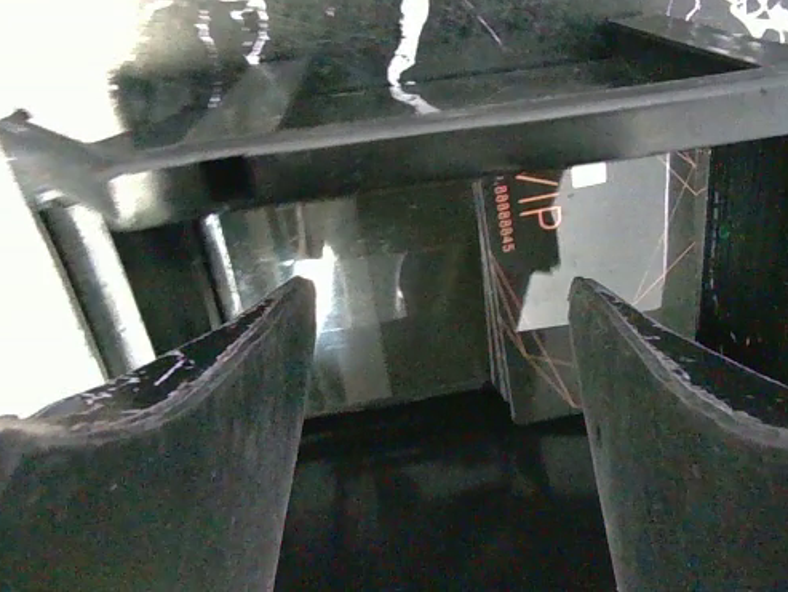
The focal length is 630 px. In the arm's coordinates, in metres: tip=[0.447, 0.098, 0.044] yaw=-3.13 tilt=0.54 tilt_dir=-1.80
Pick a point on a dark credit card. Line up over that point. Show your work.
Dark credit card: at (529, 244)
Going straight down, the gripper lands at: (429, 242)
Gap right in the image ≈ 0.024 m
Gap up in the image ≈ 0.007 m
Image right, in the arm's axes = (cos(yaw), sin(yaw)) = (cos(-3.13), sin(-3.13)) = (-1.000, -0.012)
Image up, in the arm's axes = (-sin(yaw), cos(yaw)) = (0.012, -1.000)
Move = gap right × image right + gap up × image up = 0.024 × (-1.000, -0.012) + 0.007 × (0.012, -1.000) = (-0.024, -0.007) m
Target = tip + move = (0.447, 0.098) + (-0.024, -0.007) = (0.423, 0.091) m
Distance to move = √((-0.024)² + (-0.007)²) = 0.025 m
Lined up before the move (within 0.02 m)? 0.025 ≥ 0.02, so no
